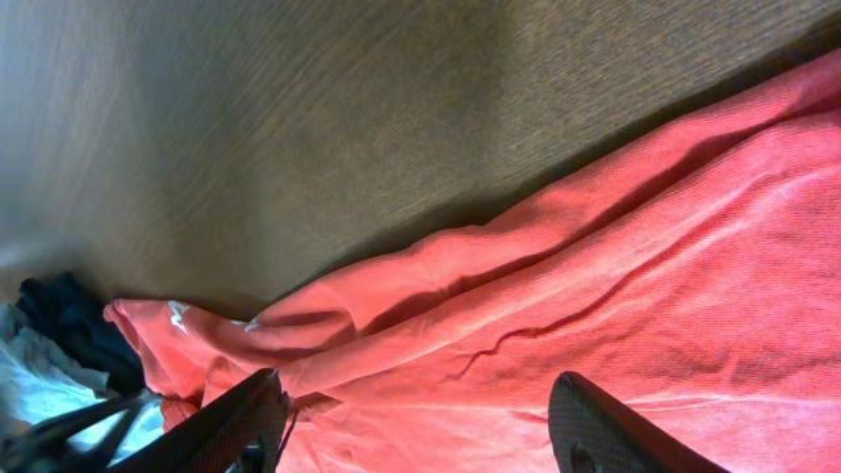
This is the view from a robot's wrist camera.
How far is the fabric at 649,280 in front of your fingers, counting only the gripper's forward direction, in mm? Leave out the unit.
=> 60
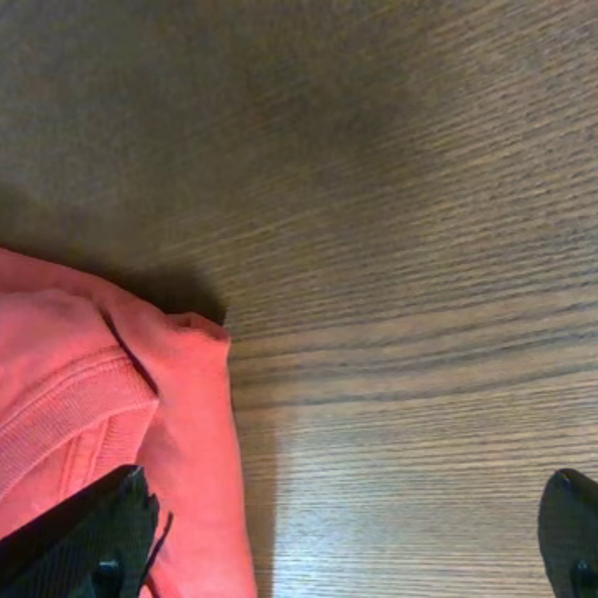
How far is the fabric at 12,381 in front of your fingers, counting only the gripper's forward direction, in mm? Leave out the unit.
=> 77
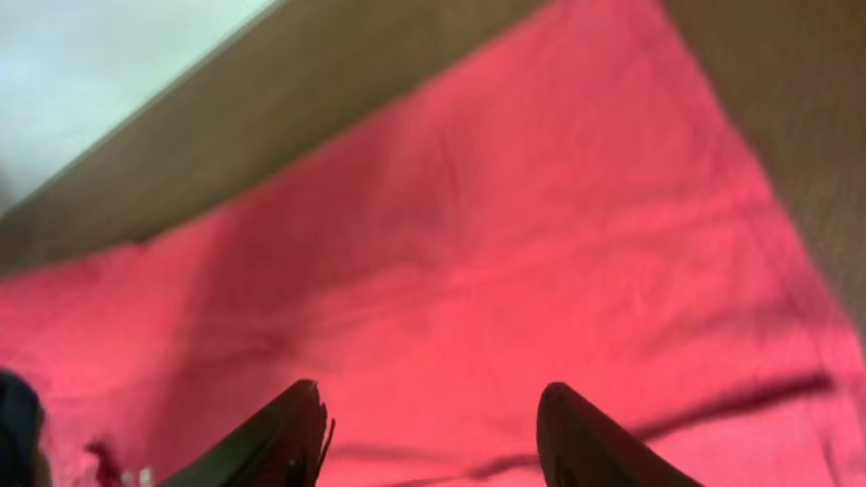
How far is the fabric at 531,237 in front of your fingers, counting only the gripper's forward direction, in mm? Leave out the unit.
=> 173
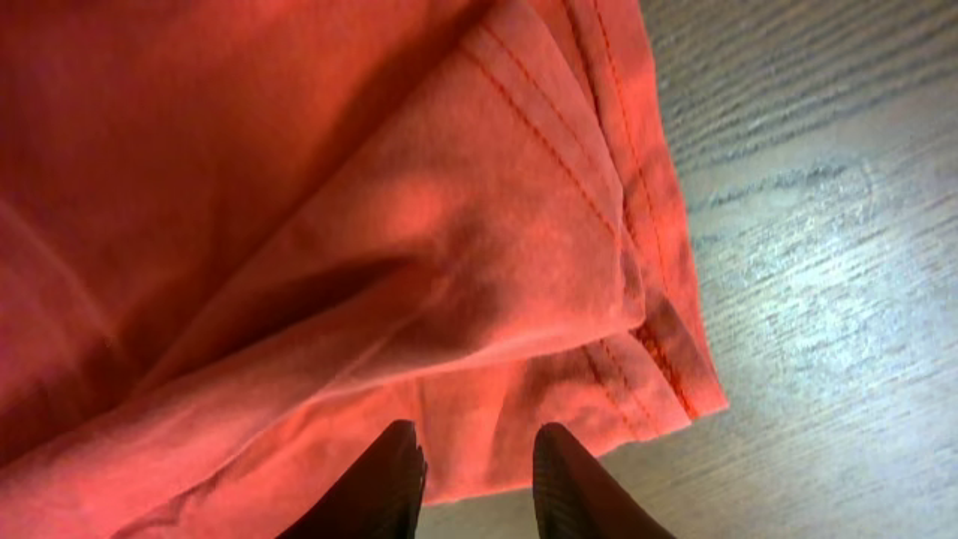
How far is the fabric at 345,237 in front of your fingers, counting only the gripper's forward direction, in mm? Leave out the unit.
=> 42
